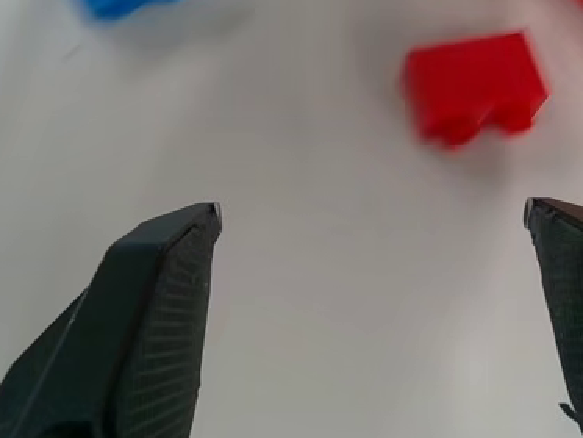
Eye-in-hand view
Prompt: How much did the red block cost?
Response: Can't tell from the photo.

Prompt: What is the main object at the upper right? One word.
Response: Block

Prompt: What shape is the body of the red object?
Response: Its body is roughly rectangular, with rounded studs along one side.

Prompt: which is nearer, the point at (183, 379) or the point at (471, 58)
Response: The point at (183, 379)

